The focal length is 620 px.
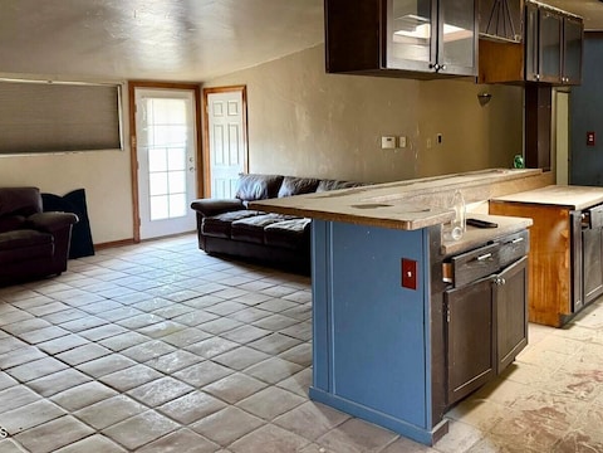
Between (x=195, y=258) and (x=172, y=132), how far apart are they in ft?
7.05

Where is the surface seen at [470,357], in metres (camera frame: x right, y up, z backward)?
(0.79, -0.61, -2.88)

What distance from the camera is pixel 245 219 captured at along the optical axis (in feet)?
21.5

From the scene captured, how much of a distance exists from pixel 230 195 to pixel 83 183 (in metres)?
1.84

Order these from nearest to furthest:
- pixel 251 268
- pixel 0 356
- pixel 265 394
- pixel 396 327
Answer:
pixel 396 327 → pixel 265 394 → pixel 0 356 → pixel 251 268

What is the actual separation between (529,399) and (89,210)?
573cm

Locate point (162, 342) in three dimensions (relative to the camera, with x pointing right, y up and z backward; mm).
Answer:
(-900, -755, -4104)

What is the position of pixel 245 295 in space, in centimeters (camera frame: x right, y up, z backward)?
(-47, -57, -525)

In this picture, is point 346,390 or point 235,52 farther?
point 235,52

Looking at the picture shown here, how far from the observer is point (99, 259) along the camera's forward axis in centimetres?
695

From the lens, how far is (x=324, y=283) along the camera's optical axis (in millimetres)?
2973

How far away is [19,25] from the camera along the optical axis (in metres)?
5.08

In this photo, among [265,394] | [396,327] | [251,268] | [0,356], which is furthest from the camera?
[251,268]

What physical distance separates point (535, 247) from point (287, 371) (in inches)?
76.2

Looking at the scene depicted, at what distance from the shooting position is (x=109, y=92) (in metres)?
7.58

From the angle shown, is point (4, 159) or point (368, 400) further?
point (4, 159)

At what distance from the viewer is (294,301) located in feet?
16.4

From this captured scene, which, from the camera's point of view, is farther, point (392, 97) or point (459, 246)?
point (392, 97)

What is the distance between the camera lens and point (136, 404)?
3173mm

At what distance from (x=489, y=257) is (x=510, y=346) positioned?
642mm

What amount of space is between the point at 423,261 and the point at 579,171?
4.11 meters

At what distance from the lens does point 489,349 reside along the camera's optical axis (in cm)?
301

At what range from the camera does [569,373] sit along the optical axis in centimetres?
337
